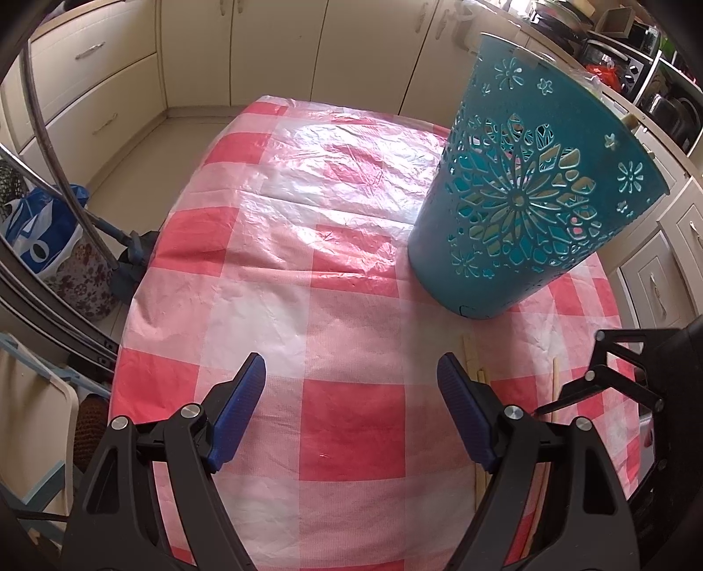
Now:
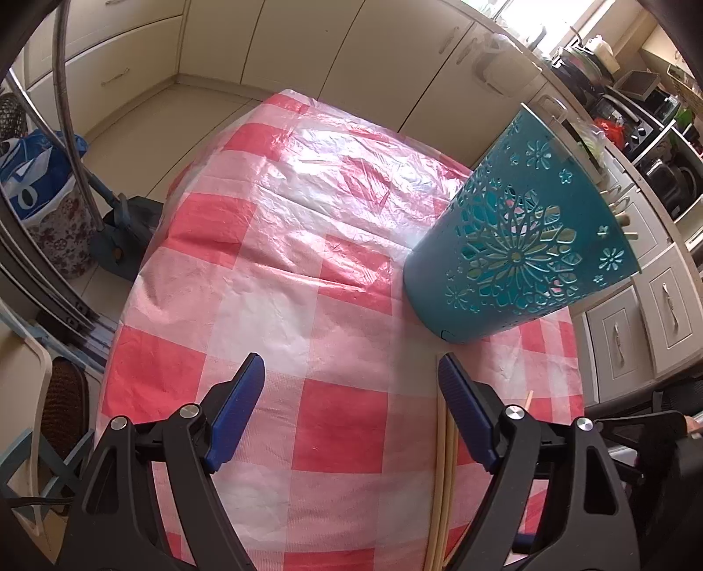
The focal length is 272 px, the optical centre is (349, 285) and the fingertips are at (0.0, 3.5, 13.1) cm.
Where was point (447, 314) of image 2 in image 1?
[459, 286]
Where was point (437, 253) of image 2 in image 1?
[435, 219]
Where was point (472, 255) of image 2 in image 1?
[470, 211]
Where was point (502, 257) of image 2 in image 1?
[502, 204]
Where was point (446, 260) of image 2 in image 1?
[445, 224]
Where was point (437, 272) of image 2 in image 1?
[439, 240]
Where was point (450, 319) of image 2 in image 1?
[465, 291]
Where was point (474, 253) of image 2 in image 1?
[471, 208]
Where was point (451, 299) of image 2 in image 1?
[459, 268]
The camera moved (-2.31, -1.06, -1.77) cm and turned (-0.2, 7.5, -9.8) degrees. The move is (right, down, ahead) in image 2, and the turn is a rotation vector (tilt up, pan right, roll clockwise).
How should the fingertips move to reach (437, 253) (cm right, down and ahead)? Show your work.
In image 1: (435, 219)
Lens distortion: small
Without the rotation = (435, 219) rotated by (0.2, -7.5, 9.8) degrees = (407, 232)
Parallax in x = 407 - 437 = -30 px
Pixels from centre = 407 - 349 = 58 px
Depth = (focal length × move right - pixels from centre × move ahead) / parallax = (272 × (-2.31) - 58 × (-1.77)) / (-30) = (-628.32 - (-102.66)) / (-30) = -525.66 / (-30) = 17.5 cm
Right of the camera ≈ 5.9 cm
Down from the camera ≈ -2.2 cm
From the fingertips = (right, down, depth) - fingertips = (5.9, -2.2, 17.5) - (0.0, 3.5, 13.1) = (5.9, -5.7, 4.4) cm
Would the fingertips close on that exact spot? no
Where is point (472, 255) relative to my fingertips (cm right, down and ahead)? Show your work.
In image 1: (470, 211)
Lens distortion: large, but it mostly cancels out here
Without the rotation = (470, 211) rotated by (0.2, -7.5, 9.8) degrees = (440, 231)
Parallax in x = 440 - 472 = -32 px
Pixels from centre = 440 - 349 = 91 px
Depth = (focal length × move right - pixels from centre × move ahead) / parallax = (272 × (-2.31) - 91 × (-1.77)) / (-32) = (-628.32 - (-161.07)) / (-32) = -467.25 / (-32) = 14.6 cm
Right of the camera ≈ 7.2 cm
Down from the camera ≈ -1.7 cm
From the fingertips = (right, down, depth) - fingertips = (7.2, -1.7, 14.6) - (0.0, 3.5, 13.1) = (7.2, -5.2, 1.5) cm
Would the fingertips close on that exact spot? no
